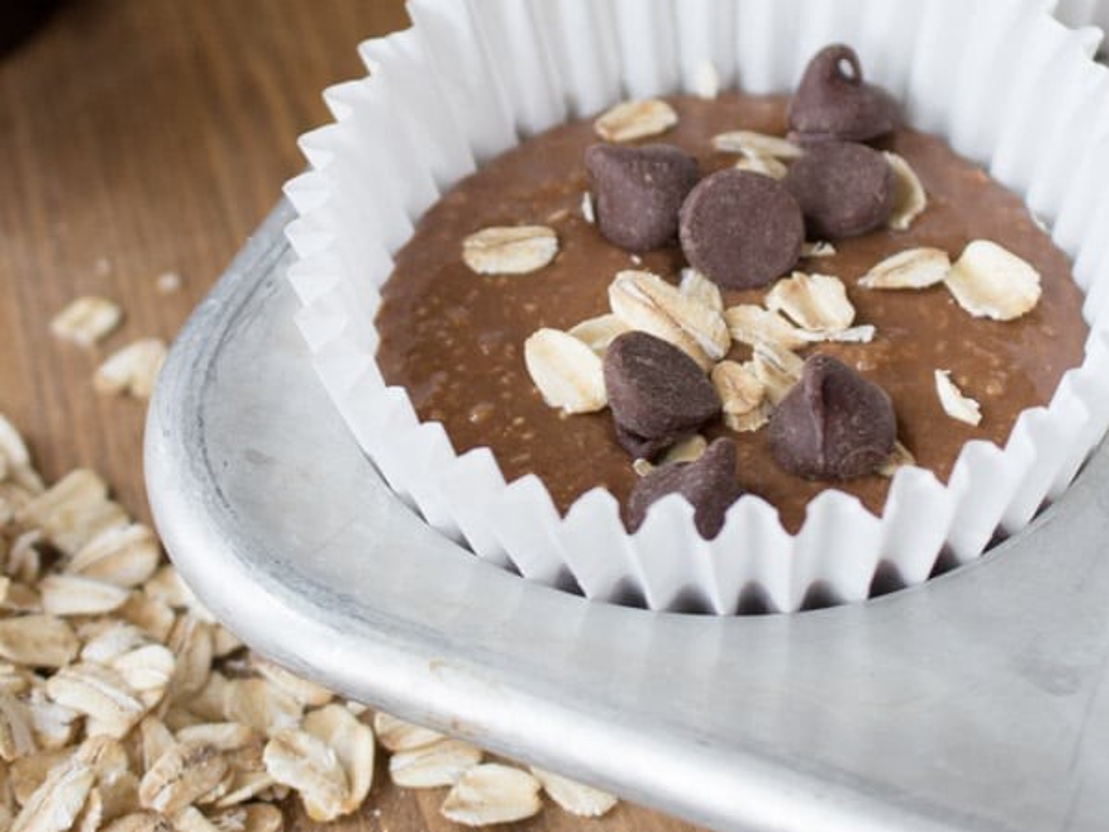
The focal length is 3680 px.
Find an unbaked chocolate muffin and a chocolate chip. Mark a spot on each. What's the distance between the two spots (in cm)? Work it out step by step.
Unbaked chocolate muffin: pixel (728, 301), depth ≈ 29.8 cm
Chocolate chip: pixel (832, 423), depth ≈ 27.9 cm
Offset in the image plane ≈ 1.1 cm
Depth offset = 29.8 − 27.9 = 1.9 cm
Distance = √(offset in the image plane² + depth offset²) = √(1.1² + 1.9²) = 2.2 cm
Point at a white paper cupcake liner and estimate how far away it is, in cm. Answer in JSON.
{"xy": [754, 39], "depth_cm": 32.1}
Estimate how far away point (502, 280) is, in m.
0.30
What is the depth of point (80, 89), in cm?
36.2
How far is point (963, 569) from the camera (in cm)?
27.9
